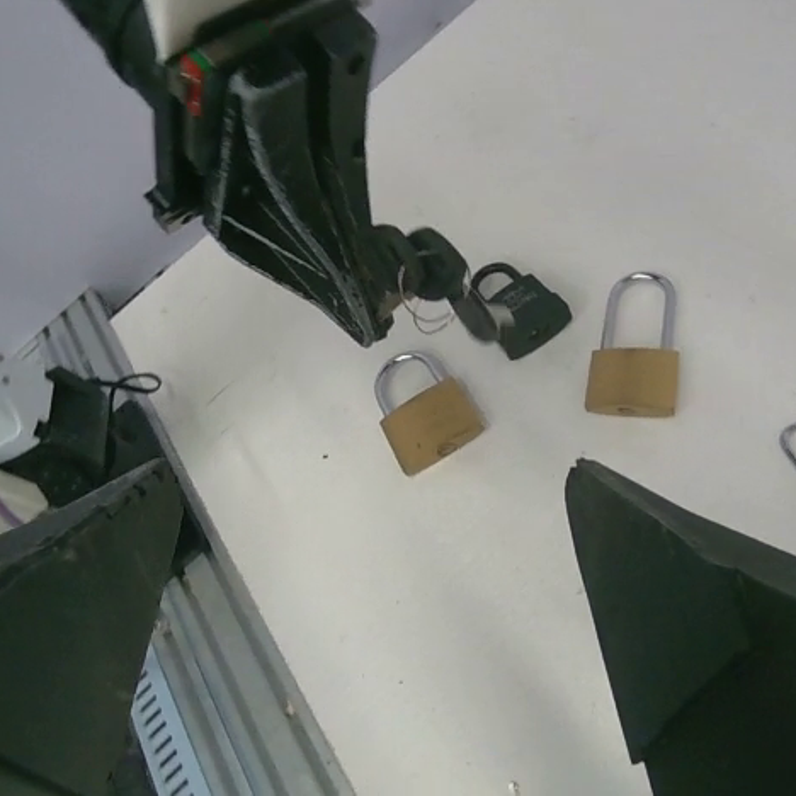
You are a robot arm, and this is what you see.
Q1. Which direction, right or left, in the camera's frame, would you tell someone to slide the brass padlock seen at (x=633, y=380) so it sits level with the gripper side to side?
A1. Left

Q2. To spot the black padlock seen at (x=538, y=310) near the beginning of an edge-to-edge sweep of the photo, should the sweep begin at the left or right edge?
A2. Right

